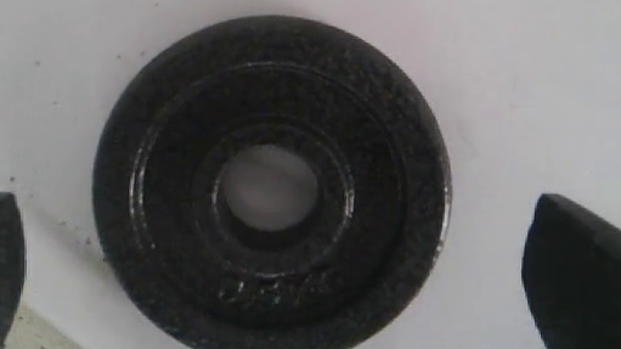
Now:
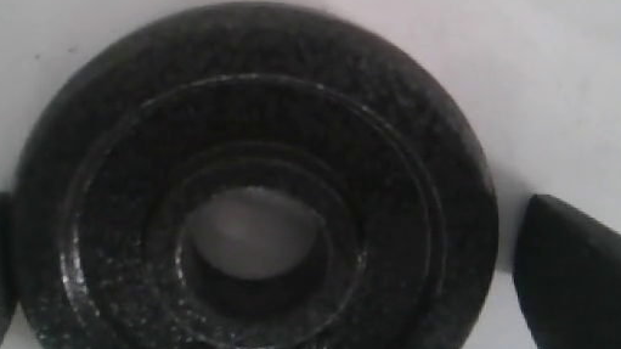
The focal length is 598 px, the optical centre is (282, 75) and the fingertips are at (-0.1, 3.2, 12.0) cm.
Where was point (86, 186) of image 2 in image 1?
[151, 146]
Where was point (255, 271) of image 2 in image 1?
[271, 224]
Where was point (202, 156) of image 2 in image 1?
[233, 122]
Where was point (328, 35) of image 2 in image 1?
[322, 35]
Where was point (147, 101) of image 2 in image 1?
[197, 81]
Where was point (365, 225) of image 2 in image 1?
[351, 177]
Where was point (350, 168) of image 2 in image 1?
[340, 134]
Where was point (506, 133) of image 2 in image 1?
[456, 114]
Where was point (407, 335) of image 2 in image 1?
[384, 265]
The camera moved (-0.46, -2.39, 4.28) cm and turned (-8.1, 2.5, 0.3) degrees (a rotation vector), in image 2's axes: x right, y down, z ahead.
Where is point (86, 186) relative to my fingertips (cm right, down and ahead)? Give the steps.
Match in image 1: (151, 146)
Lens distortion: small
With the camera's turn undone = (151, 146) rotated by (8.1, -2.5, -0.3) degrees = (124, 62)
Parallax in y = 62 - 186 = -124 px
Pixels from centre = 62 - 75 = -13 px
Depth = (focal length * move down - pixels from centre * move ahead) / parallax = (598 * (-2.39) - (-13) * 4.28) / (-124) = (-1429.22 - (-55.64)) / (-124) = -1373.58 / (-124) = 11.1 cm
Right of the camera = (x - centre x) * depth / focal length = (86 - 282) * 11.1 / 598 = -3.6 cm
Down from the camera = (y - centre y) * depth / focal length = (186 - 75) * 11.1 / 598 = 2.1 cm
Offset = (right, down, depth) - fingertips = (-3.6, 2.1, 11.1) - (-0.1, 3.2, 12.0) = (-3.5, -1.1, -0.9) cm
Is that point where the fingertips would close? maybe
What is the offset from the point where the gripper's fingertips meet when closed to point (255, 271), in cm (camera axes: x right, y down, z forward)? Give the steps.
Match in image 1: (271, 224)
Lens distortion: small
With the camera's turn undone = (271, 224) rotated by (8.1, -2.5, -0.3) degrees = (246, 137)
Parallax in y = 137 - 271 = -134 px
Pixels from centre = 137 - 75 = 62 px
Depth = (focal length * move down - pixels from centre * move ahead) / parallax = (598 * (-2.39) - 62 * 4.28) / (-134) = (-1429.22 - 265.36) / (-134) = -1694.58 / (-134) = 12.6 cm
Right of the camera = (x - centre x) * depth / focal length = (255 - 282) * 12.6 / 598 = -0.6 cm
Down from the camera = (y - centre y) * depth / focal length = (271 - 75) * 12.6 / 598 = 4.1 cm
Offset = (right, down, depth) - fingertips = (-0.6, 4.1, 12.6) - (-0.1, 3.2, 12.0) = (-0.5, 0.9, 0.6) cm
Is that point where the fingertips would close? maybe
